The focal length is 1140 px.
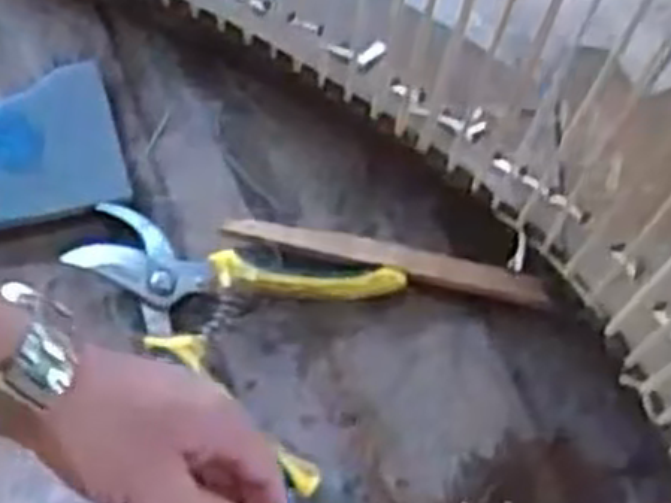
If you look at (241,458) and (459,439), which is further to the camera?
(459,439)

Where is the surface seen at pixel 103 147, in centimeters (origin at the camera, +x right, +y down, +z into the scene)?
(-13.5, -6.1, 65.9)

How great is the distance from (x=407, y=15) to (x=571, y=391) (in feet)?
0.751

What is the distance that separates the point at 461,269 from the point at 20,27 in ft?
0.993

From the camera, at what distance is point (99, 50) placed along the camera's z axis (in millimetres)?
687

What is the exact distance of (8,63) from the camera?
0.671 meters

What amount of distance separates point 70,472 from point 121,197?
0.228 m

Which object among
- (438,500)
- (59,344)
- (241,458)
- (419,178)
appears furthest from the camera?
(419,178)

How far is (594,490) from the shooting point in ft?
2.086

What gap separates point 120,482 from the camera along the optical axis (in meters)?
0.450

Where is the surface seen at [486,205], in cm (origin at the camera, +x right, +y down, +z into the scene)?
(8.5, -2.6, 66.7)

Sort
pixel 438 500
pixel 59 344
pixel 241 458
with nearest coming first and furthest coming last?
pixel 59 344, pixel 241 458, pixel 438 500

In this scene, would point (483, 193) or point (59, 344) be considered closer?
point (59, 344)

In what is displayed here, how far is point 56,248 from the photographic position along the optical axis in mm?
634

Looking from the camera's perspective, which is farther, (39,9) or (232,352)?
(39,9)

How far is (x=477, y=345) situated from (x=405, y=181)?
0.343ft

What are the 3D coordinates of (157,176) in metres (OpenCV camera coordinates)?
(-0.106, -0.044, 0.676)

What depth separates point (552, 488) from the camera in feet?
2.083

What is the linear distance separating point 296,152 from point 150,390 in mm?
260

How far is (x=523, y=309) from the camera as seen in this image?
658 millimetres

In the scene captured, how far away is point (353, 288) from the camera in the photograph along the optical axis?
2.117ft

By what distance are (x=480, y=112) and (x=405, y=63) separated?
51 millimetres

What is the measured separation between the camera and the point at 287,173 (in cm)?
67.7
